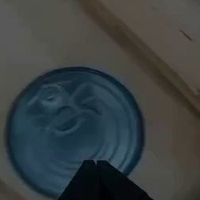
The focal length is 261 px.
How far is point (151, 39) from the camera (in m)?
0.183
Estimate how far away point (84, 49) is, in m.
0.184
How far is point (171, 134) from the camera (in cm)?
19.5
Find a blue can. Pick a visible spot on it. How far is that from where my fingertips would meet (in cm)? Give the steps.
Where the fingertips would meet: pixel (96, 169), depth: about 10.9 cm
Blue can: pixel (74, 131), depth: about 19.3 cm
Forward = object depth - fingertip depth = 19.3 - 10.9 = 8.4 cm
Right of the fingertips: about -0.8 cm
Down from the fingertips: about -1.3 cm
Straight-line distance = sqrt(forward^2 + right^2 + down^2) = sqrt(8.4^2 + (-0.8)^2 + (-1.3)^2) = 8.5 cm
